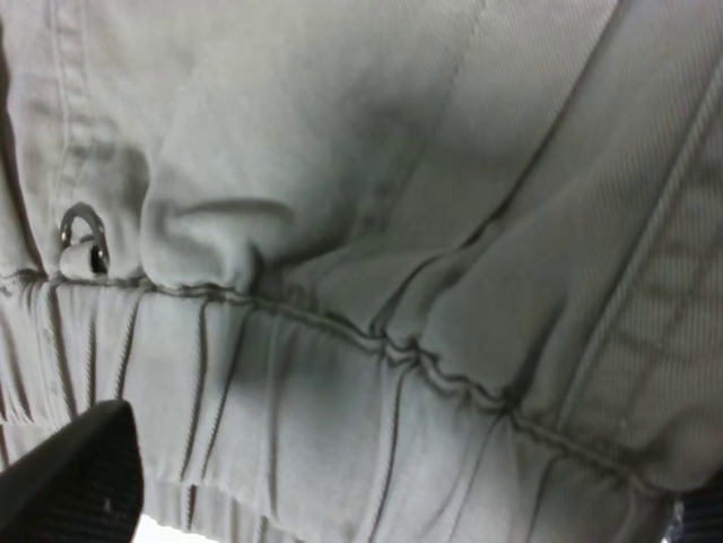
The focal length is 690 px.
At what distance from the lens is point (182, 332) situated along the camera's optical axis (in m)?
0.147

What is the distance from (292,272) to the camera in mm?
139

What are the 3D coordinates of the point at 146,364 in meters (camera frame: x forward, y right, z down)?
(0.153, -0.048, 0.021)

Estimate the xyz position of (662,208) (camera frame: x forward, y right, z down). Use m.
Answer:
(0.092, 0.040, -0.008)

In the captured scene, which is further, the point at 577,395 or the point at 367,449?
the point at 367,449

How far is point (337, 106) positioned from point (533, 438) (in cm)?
7.0

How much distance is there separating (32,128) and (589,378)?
0.487 feet

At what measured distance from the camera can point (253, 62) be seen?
13.9 cm

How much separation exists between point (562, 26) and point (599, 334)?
0.160 ft

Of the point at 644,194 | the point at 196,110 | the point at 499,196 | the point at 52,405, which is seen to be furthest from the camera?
the point at 52,405

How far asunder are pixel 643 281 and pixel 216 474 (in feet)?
0.312

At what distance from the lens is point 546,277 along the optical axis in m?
0.101

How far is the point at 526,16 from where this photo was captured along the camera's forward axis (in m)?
0.111

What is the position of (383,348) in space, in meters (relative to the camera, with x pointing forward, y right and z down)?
(0.119, 0.004, 0.014)

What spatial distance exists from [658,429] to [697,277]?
0.068ft

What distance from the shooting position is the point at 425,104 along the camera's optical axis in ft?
0.402

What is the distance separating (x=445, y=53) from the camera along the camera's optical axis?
119mm

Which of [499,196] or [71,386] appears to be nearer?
[499,196]

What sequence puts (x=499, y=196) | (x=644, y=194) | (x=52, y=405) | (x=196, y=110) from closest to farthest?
(x=644, y=194) → (x=499, y=196) → (x=196, y=110) → (x=52, y=405)

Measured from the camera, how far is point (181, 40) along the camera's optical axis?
147mm

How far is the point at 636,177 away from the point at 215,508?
0.370 ft

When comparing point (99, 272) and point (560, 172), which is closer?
point (560, 172)

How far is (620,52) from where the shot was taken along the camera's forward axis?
0.104 meters
